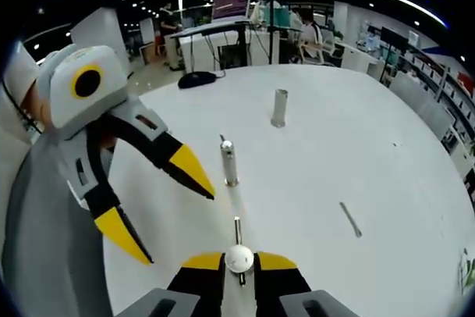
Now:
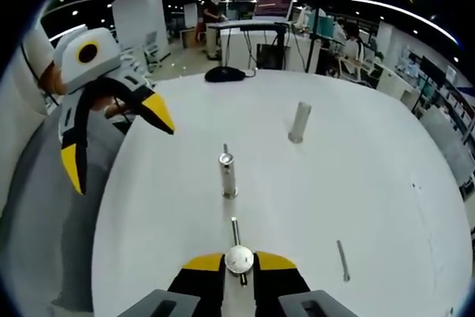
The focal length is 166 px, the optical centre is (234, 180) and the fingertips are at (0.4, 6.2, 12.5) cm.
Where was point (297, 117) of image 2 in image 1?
[277, 104]
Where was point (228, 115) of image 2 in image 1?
[211, 115]
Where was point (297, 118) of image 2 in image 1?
[276, 104]
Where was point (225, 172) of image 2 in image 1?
[228, 158]
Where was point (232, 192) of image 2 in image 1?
[234, 180]
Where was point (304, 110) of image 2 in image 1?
[282, 96]
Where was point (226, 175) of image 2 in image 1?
[229, 161]
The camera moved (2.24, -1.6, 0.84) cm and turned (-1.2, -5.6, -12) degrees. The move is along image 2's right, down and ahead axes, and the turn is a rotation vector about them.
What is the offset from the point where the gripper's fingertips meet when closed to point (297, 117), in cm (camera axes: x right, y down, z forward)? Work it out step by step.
In image 1: (277, 104)
Lens distortion: large, but it mostly cancels out here
With the camera's turn undone = (277, 104) rotated by (1.2, 5.6, 12) degrees = (311, 110)
Disparity in x = 311 − 297 = 14 px
Pixels from centre = 311 − 234 = 77 px
Depth = (focal length × move right − pixels from centre × move ahead) ÷ disparity = (166 × 2.24 − 77 × 0.84) ÷ 14 = (371.84 − 64.68) ÷ 14 = 307.16 ÷ 14 = 21.9 cm
Right of the camera ≈ 9.3 cm
Down from the camera ≈ -9.2 cm
Offset = (right, down, depth) − fingertips = (9.3, -9.2, 21.9) − (0.4, 6.2, 12.5) = (8.9, -15.4, 9.4) cm
Between the fingers? no
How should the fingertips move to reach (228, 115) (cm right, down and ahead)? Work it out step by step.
In image 1: (211, 115)
Lens distortion: too large to triangulate
Depth ≈ 29.0 cm
Right of the camera ≈ -1.1 cm
Down from the camera ≈ -11.9 cm
Offset = (right, down, depth) − fingertips = (-1.1, -11.9, 29.0) − (0.4, 6.2, 12.5) = (-1.5, -18.1, 16.5) cm
Between the fingers? no
